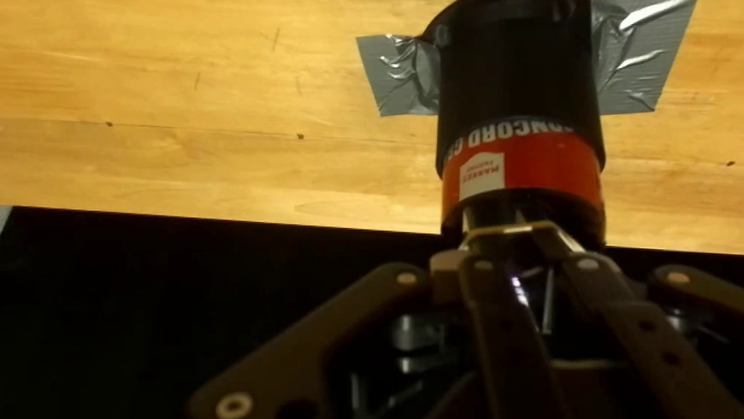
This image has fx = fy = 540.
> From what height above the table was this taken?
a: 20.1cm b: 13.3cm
a: 20.1cm
